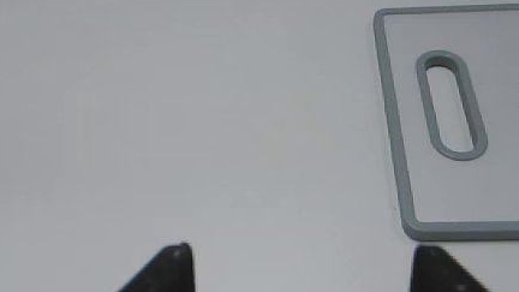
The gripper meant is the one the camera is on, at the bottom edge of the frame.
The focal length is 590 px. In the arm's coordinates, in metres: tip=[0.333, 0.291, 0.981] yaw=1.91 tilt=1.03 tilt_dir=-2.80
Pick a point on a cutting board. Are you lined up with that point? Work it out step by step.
Cutting board: pixel (394, 127)
Going straight down, the gripper lands: below the image
Error right in the image: about 0.073 m
Error up in the image: about 0.223 m
Image right, in the arm's axes = (cos(yaw), sin(yaw)) = (cos(1.91), sin(1.91)) = (-0.333, 0.943)
Image up, in the arm's axes = (-sin(yaw), cos(yaw)) = (-0.943, -0.333)
Move = error right * image right + error up * image up = 0.073 * (-0.333, 0.943) + 0.223 * (-0.943, -0.333) = (-0.235, -0.005) m
Target = tip + move = (0.333, 0.291) + (-0.235, -0.005) = (0.098, 0.286) m
Distance to move = sqrt((-0.235)^2 + (-0.005)^2) = 0.235 m
Lined up (within 0.02 m)? 0.235 >= 0.02, so no
